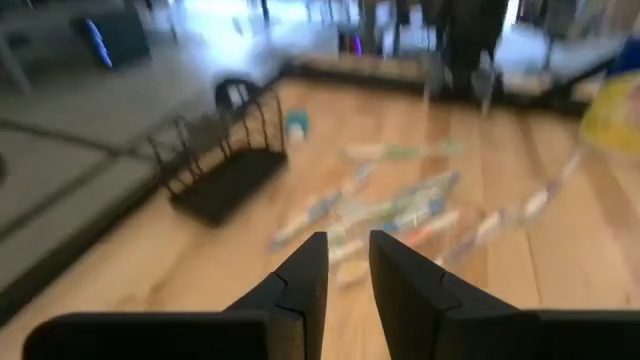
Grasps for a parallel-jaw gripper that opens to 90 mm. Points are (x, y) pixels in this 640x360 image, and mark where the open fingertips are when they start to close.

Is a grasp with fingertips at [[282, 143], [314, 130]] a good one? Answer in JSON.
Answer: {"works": true}

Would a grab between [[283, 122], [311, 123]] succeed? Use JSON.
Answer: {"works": true}

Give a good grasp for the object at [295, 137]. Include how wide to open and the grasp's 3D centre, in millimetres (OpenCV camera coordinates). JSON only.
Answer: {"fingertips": [[279, 126], [313, 126]], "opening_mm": 57, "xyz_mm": [-43, -95, 544]}

